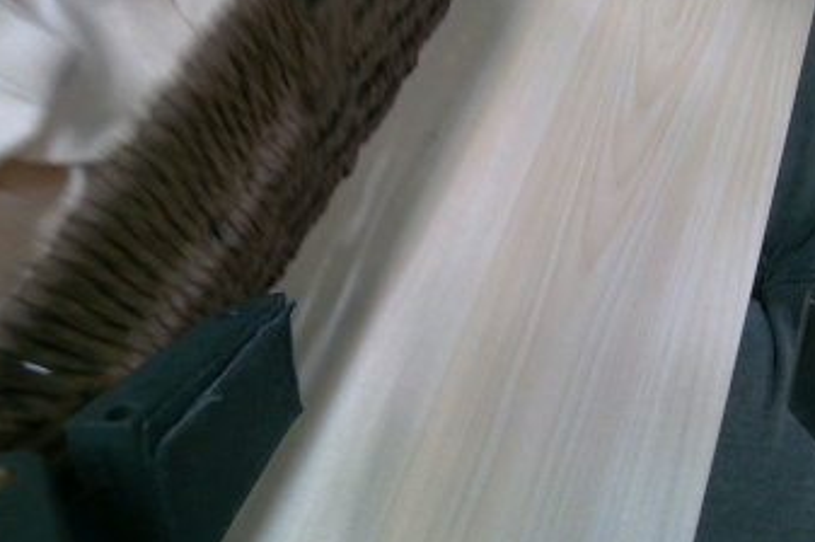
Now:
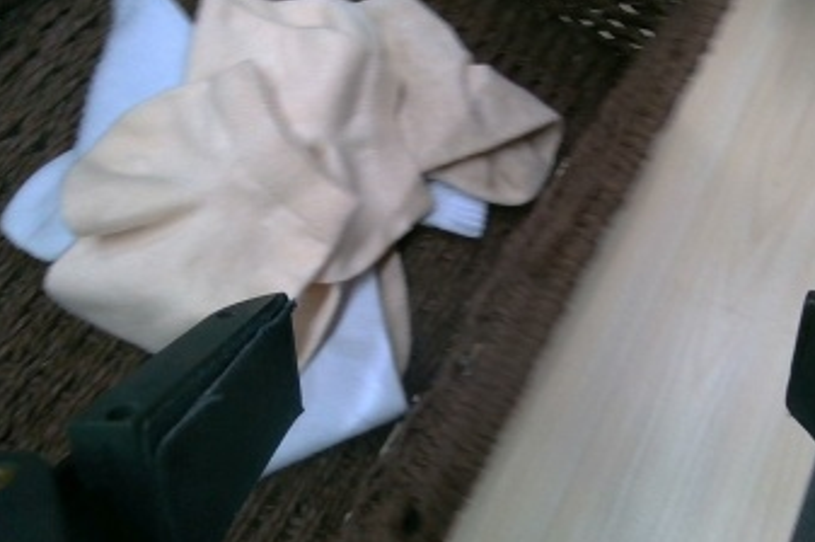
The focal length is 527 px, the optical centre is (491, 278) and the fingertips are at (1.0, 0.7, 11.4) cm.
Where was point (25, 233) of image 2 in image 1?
out of view
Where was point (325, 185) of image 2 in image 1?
[21, 25]
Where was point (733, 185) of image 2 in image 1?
[613, 45]
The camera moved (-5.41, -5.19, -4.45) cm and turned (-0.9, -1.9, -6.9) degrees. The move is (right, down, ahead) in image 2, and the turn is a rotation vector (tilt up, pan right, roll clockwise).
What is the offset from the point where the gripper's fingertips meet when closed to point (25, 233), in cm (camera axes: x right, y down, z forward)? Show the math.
Match in image 1: out of view, so can't triangulate
Estimated depth ≈ 19.7 cm
Right of the camera ≈ -17.6 cm
Down from the camera ≈ -1.7 cm
From the fingertips = (right, down, depth) - fingertips = (-17.6, -1.7, 19.7) - (1.0, 0.7, 11.4) = (-18.6, -2.4, 8.3) cm
If I closed now, would that point be between the fingertips? no
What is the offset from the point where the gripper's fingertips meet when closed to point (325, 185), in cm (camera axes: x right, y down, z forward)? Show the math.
Match in image 1: (21, 25)
Lens distortion: small
Without the rotation = (21, 25) rotated by (0.9, 1.9, 6.9) degrees = (81, -31)
Shift in x = 81 - 325 = -244 px
Pixels from centre = 81 - 491 = -410 px
Depth = (focal length · move right - pixels from centre · move ahead) / shift = (527 · (-5.41) - (-410) · (-4.45)) / (-244) = (-2851.07 - 1824.5) / (-244) = -4675.57 / (-244) = 19.2 cm
Right of the camera = (x - centre x) · depth / focal length = (325 - 491) · 19.2 / 527 = -6.0 cm
Down from the camera = (y - centre y) · depth / focal length = (185 - 278) · 19.2 / 527 = -3.4 cm
From the fingertips = (right, down, depth) - fingertips = (-6.0, -3.4, 19.2) - (1.0, 0.7, 11.4) = (-7.0, -4.1, 7.8) cm
If I closed now, would that point be between the fingertips? no
